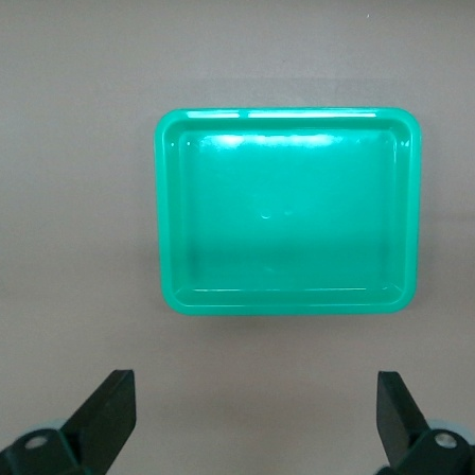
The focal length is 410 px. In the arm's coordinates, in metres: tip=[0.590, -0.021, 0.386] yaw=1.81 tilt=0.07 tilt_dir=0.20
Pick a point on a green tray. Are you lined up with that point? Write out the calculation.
Green tray: pixel (287, 207)
Where the gripper would land: (276, 224)
Offset right in the image ~ 0.016 m
Offset up in the image ~ 0.024 m
Image right, in the arm's axes = (cos(yaw), sin(yaw)) = (cos(1.81), sin(1.81)) = (-0.237, 0.972)
Image up, in the arm's axes = (-sin(yaw), cos(yaw)) = (-0.972, -0.237)
Move = offset right * image right + offset up * image up = 0.016 * (-0.237, 0.972) + 0.024 * (-0.972, -0.237) = (-0.027, 0.010) m
Target = tip + move = (0.590, -0.021) + (-0.027, 0.010) = (0.563, -0.011) m
Length of the move = sqrt((-0.027)**2 + 0.010**2) = 0.029 m
Lined up (within 0.02 m)? 0.029 >= 0.02, so no
